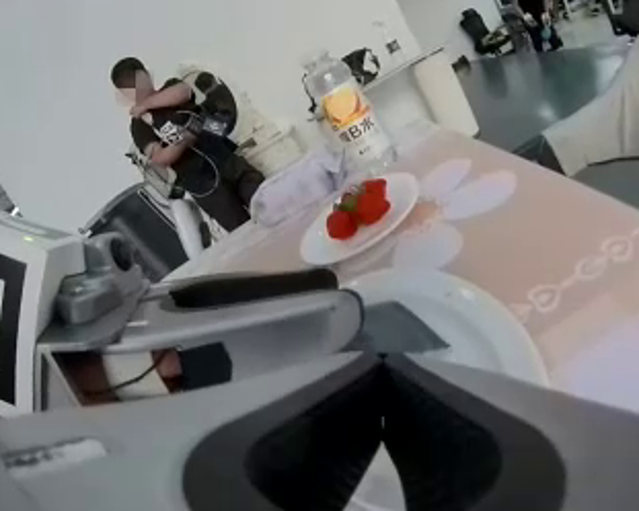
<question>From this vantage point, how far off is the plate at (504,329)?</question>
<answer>0.133m</answer>
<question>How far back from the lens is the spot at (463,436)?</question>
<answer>0.068m</answer>
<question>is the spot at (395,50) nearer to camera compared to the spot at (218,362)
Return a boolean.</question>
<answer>false</answer>
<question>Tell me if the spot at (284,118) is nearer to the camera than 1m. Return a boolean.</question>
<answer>false</answer>
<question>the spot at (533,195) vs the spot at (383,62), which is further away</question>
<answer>the spot at (383,62)</answer>
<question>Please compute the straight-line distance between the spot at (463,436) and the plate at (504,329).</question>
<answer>0.084m</answer>
